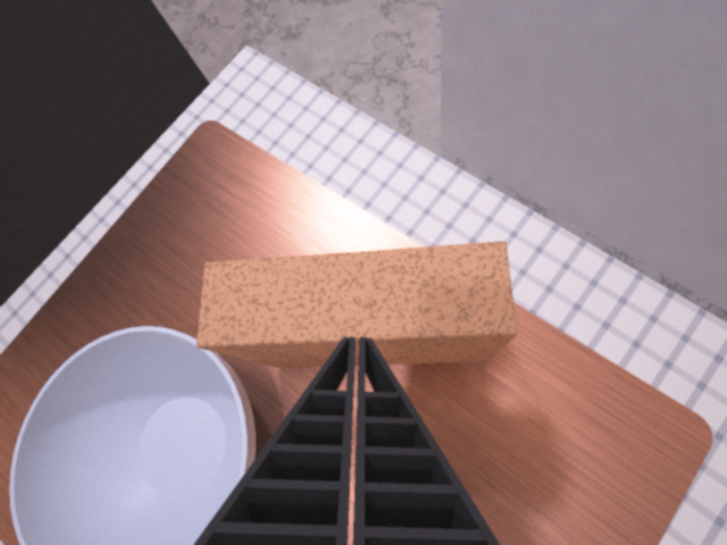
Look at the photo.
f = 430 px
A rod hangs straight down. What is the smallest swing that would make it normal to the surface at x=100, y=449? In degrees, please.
42

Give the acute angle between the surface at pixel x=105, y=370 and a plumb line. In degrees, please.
27

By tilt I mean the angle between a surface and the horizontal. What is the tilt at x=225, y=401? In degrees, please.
39

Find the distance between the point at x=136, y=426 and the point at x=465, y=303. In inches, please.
11

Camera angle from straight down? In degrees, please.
20

